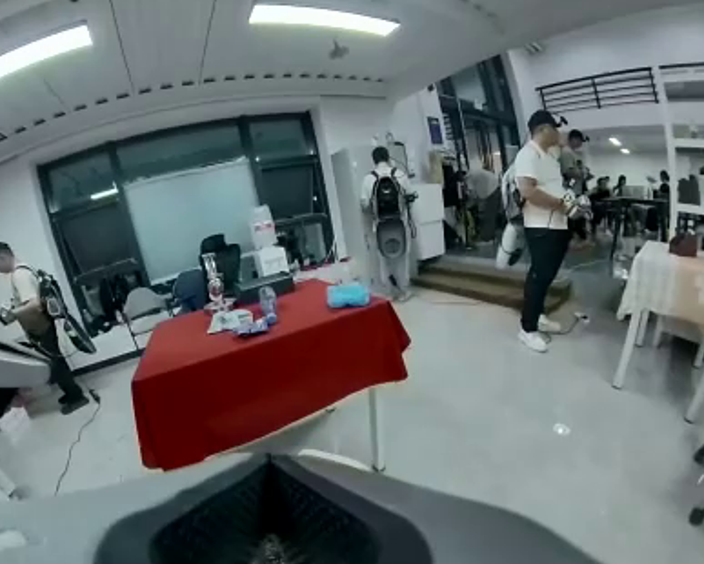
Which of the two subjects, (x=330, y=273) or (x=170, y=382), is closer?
(x=170, y=382)

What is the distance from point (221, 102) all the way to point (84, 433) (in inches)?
141.58

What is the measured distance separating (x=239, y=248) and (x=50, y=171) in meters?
2.670

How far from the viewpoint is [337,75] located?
3361mm

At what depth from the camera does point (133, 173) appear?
8.374 feet

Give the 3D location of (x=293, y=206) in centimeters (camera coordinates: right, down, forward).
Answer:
(-76.7, -106.0, 376.3)

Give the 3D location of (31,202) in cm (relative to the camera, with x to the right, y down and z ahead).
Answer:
(-328.5, -105.7, 167.5)

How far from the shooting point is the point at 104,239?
2.423 metres

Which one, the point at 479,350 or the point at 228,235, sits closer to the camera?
the point at 479,350

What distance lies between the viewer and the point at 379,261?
343.8 centimetres

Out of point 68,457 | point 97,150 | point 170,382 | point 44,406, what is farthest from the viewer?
point 97,150

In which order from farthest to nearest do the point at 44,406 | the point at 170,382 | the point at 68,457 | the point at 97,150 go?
the point at 97,150 → the point at 44,406 → the point at 68,457 → the point at 170,382

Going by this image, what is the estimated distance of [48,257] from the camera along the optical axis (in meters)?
1.840

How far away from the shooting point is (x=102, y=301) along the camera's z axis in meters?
2.443

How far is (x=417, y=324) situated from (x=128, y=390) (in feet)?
9.104

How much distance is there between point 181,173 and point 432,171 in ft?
11.148

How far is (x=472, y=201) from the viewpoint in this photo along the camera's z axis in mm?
4491

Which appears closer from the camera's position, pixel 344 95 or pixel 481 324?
pixel 481 324

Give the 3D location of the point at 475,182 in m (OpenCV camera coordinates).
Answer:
(1.981, -1.558, 4.400)

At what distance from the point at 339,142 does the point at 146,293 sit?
10.132ft

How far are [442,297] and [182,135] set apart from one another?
143.66 inches

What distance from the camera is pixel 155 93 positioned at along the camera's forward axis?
7.464 feet

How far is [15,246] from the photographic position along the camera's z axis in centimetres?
157.1
